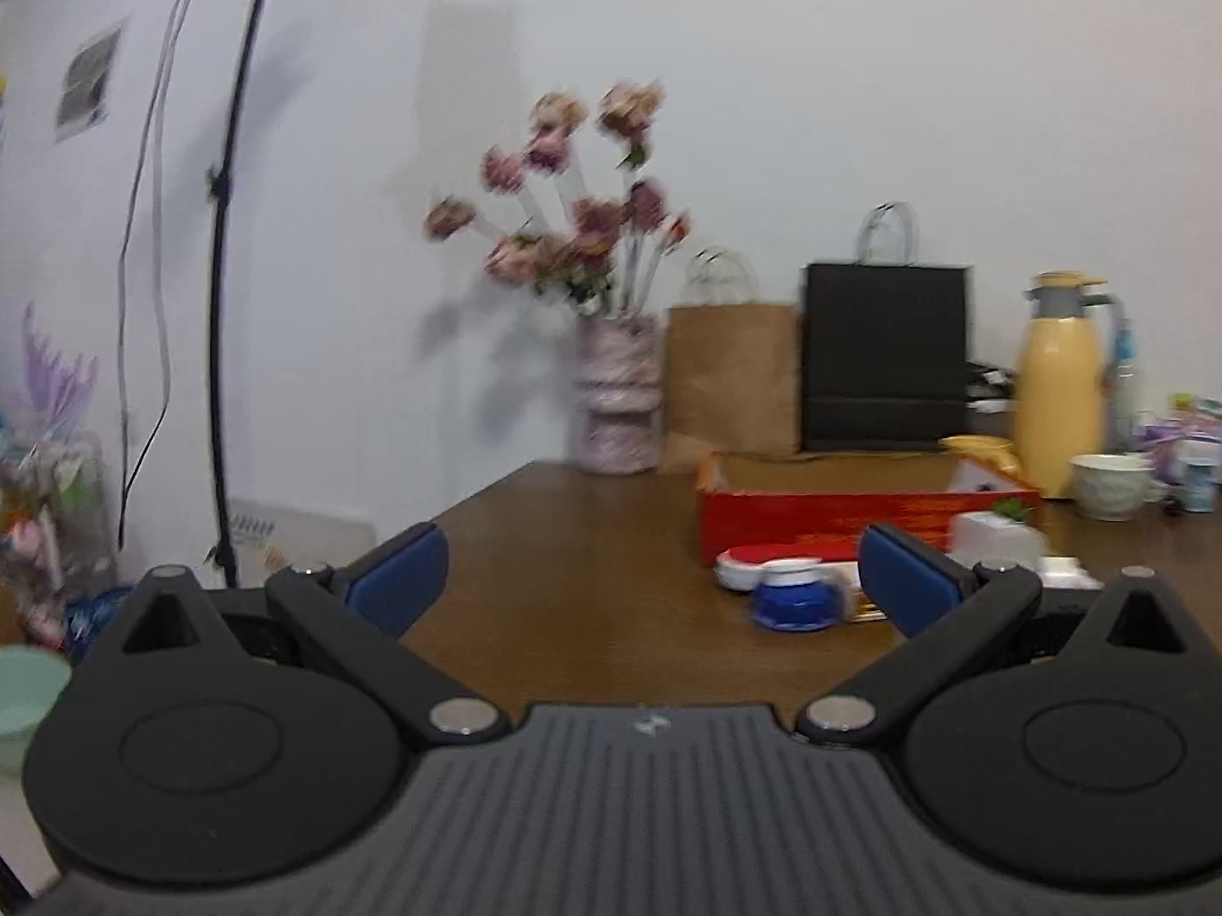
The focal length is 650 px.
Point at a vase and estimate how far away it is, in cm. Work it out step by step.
Position in the image: (617, 352)
Opposite edges: (578, 396), (660, 394)
Apparent size = sqrt((660 - 578)^2 + (396 - 394)^2) = 82 px
Actual size: about 12.3 cm
Distance = focal length * actual size / apparent size = 650 * 12.3 / 82 = 97.5 cm
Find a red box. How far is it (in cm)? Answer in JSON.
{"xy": [752, 500], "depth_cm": 54.7}
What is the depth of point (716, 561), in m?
0.51
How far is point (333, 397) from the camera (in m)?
1.14
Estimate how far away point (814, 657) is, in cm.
38.0
